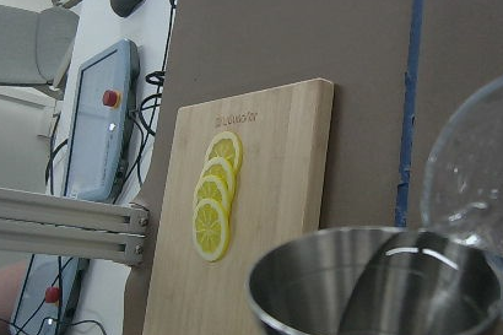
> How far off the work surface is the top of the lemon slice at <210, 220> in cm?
It reaches 2.9 cm.
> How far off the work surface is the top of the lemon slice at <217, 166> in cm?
It reaches 2.8 cm.
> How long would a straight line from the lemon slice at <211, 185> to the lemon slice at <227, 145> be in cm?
About 4.3 cm, straight-line.
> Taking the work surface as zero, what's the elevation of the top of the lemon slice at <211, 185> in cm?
It reaches 3.0 cm.
